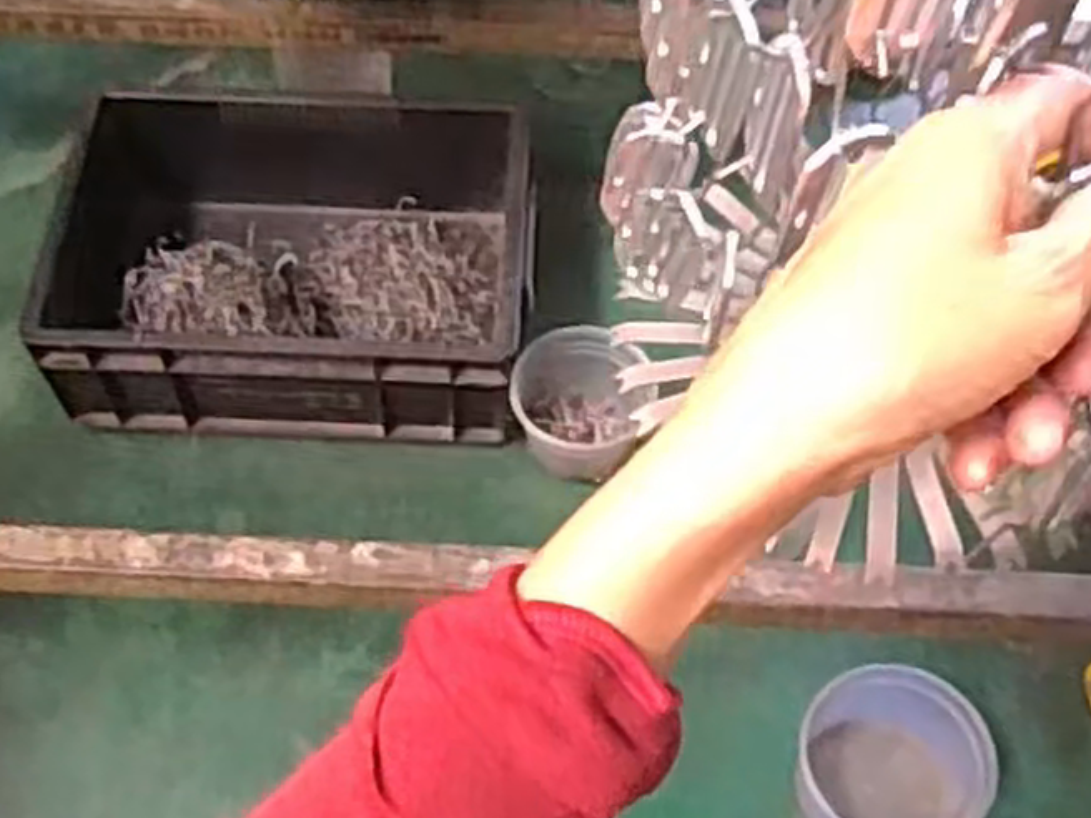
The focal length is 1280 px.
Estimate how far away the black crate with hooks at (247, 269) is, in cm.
96.0
